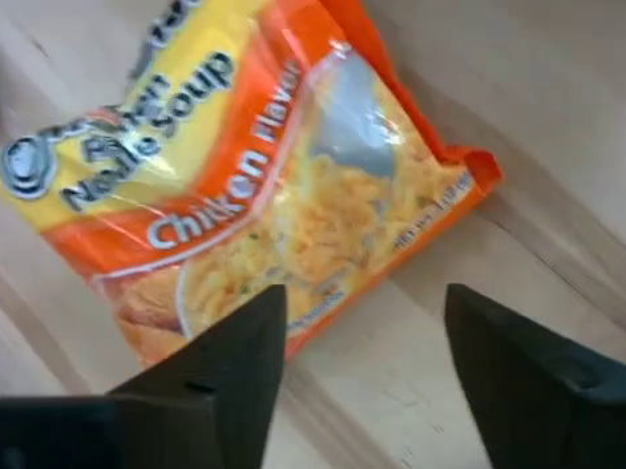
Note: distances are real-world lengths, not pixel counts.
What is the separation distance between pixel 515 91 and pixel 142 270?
0.411 ft

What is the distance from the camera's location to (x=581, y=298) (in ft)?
0.407

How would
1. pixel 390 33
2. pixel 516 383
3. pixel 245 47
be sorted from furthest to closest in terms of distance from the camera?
pixel 390 33 → pixel 245 47 → pixel 516 383

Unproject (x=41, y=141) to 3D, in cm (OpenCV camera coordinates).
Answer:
(-7.9, -2.7, 12.9)

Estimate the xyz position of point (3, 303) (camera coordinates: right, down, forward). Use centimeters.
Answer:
(-13.8, 3.1, 19.8)

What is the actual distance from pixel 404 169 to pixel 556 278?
58mm

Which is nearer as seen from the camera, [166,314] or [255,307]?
[255,307]

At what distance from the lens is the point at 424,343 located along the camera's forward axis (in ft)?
0.456

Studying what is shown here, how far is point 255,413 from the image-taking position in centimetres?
7.8

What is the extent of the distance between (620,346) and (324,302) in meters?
0.087

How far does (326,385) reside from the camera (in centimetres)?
15.0

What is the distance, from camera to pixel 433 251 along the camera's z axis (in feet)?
0.452

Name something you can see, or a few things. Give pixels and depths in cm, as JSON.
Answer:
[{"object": "orange packet", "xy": [246, 197], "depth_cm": 12.1}]

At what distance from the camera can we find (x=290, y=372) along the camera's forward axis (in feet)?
0.506

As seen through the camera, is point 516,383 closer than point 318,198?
Yes

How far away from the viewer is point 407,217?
120mm

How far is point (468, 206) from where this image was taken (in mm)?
122

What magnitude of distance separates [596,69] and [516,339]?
3.80 inches
